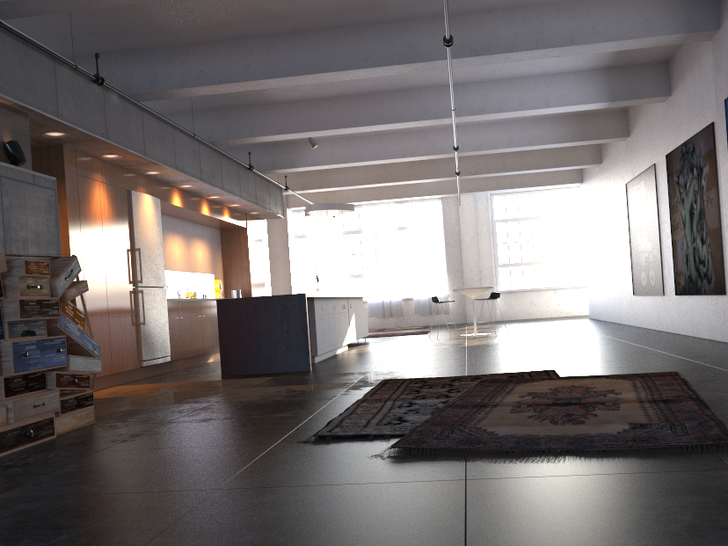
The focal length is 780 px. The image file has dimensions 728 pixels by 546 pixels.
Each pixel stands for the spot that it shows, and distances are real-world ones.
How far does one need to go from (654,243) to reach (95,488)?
36.4 feet

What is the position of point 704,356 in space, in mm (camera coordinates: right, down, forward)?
(3486, 856, 7937)

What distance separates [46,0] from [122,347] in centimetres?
433

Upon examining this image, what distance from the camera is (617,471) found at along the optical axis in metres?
3.25

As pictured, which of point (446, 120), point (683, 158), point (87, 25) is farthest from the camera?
point (446, 120)

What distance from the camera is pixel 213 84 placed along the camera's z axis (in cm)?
924

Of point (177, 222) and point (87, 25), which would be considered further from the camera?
point (177, 222)

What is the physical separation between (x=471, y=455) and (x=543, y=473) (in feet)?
1.80

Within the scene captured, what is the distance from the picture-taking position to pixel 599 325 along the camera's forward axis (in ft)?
52.0

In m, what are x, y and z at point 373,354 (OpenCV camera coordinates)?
(0.14, 1.24, 11.75)

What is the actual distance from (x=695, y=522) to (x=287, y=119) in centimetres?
1035

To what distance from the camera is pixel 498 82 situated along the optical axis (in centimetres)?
1168

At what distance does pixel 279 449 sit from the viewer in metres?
4.31

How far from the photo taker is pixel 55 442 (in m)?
5.14

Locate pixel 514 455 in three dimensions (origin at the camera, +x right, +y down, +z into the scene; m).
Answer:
(0.72, 0.88, 3.71)

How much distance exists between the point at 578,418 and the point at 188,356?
8.15 m

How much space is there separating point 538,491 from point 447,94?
9.45 metres

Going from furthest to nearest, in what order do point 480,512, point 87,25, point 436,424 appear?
1. point 87,25
2. point 436,424
3. point 480,512

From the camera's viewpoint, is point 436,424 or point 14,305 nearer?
point 436,424

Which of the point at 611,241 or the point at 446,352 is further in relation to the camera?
the point at 611,241

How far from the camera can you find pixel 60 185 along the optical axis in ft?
27.7

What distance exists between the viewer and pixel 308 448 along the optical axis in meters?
4.28

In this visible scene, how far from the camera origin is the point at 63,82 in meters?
7.58
